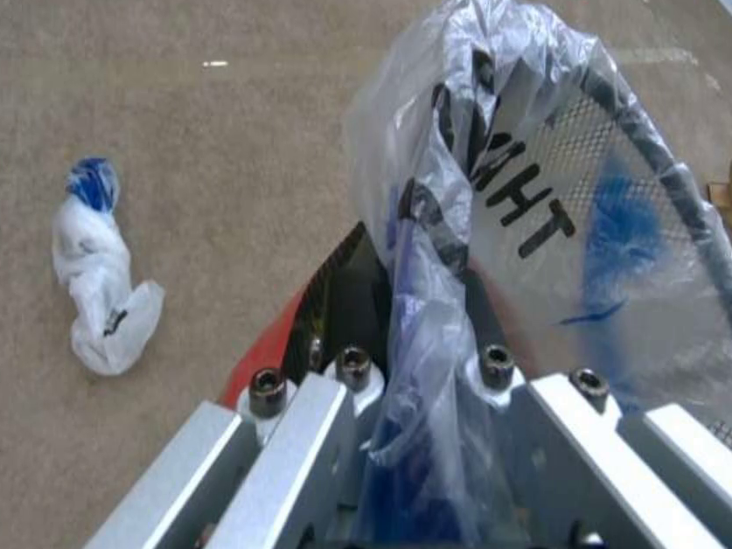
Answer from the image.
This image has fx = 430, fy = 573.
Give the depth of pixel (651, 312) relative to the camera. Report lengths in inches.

7.8 in

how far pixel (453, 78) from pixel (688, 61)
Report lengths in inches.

58.6 in

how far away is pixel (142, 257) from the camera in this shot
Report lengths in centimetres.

44.5 cm

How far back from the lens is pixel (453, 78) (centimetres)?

12.1 cm

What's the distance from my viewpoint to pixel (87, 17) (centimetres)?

55.2 cm

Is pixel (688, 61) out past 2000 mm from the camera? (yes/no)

no

